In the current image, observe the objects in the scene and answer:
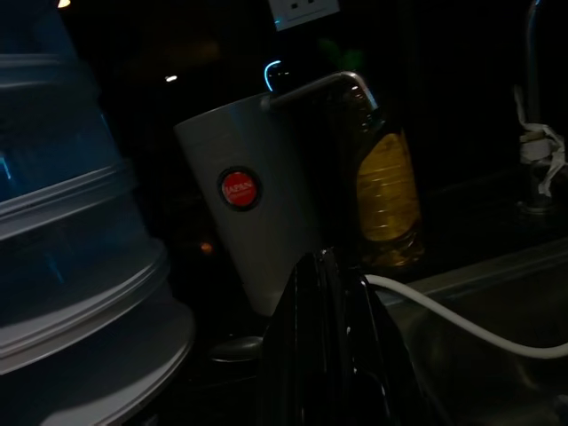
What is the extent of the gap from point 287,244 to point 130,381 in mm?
203

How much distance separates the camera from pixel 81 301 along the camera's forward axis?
1.042 feet

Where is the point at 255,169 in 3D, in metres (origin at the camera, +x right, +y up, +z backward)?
(-0.033, 0.042, -0.362)

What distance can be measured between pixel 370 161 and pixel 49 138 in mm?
366

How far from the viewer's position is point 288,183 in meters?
0.381

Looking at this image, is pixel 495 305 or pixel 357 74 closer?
pixel 357 74

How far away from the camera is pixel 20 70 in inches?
10.65

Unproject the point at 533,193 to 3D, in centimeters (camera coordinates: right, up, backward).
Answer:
(31.3, 2.3, -46.5)

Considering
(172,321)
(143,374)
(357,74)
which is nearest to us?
(357,74)

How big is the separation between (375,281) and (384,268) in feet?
0.155

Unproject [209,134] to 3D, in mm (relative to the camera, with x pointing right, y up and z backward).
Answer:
(-76, 75, -355)

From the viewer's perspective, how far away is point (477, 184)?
1.679ft

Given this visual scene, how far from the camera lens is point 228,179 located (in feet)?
1.195

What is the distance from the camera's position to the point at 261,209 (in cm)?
37.2

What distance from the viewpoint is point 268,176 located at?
0.367m

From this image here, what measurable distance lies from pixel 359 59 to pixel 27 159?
1.250ft

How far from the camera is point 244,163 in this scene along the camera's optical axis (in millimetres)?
360

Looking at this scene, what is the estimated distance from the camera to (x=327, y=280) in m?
0.087

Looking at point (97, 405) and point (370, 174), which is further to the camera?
point (370, 174)

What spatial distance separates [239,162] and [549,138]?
1.216 ft

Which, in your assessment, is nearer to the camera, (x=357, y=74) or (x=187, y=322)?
(x=357, y=74)

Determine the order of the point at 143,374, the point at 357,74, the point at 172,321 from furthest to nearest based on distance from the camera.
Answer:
the point at 172,321 → the point at 143,374 → the point at 357,74

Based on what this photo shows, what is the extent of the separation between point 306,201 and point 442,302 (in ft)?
0.642
